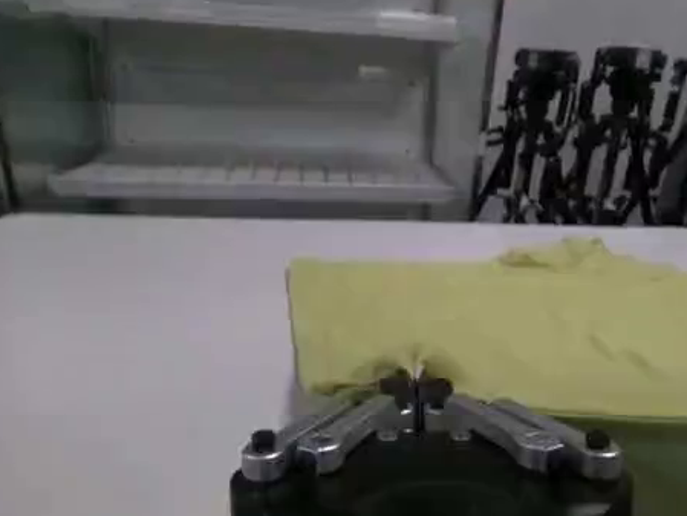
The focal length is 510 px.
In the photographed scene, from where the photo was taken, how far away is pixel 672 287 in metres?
0.561

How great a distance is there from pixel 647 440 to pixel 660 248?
471 millimetres

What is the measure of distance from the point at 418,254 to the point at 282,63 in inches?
39.03

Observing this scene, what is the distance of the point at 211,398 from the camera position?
36.4 centimetres

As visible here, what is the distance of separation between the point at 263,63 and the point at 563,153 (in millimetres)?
869

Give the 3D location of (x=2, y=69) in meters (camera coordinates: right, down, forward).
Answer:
(-0.643, -0.356, 1.007)

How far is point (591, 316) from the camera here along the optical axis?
0.491 meters

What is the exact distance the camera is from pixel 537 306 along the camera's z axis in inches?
19.91

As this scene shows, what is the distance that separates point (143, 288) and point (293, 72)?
107.2 cm

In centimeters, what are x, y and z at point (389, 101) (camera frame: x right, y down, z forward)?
(13.7, -45.8, 147.9)

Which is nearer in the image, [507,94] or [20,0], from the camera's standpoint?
[20,0]

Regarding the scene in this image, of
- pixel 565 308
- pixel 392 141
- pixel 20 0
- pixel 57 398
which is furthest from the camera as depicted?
pixel 392 141

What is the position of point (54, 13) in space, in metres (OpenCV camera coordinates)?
(-0.578, -0.491, 1.060)

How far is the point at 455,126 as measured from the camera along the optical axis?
1.215 metres

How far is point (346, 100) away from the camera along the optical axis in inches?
57.95

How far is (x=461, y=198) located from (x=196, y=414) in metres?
0.930

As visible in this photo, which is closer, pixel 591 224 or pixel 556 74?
pixel 556 74

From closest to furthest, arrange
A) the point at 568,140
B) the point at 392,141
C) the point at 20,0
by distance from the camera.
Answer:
the point at 20,0 → the point at 568,140 → the point at 392,141

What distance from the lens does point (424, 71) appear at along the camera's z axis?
1.443 metres

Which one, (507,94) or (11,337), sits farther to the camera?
(507,94)

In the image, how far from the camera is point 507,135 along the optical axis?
139.9 cm

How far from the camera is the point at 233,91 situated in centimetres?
144.3

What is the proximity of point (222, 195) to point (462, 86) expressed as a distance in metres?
0.608
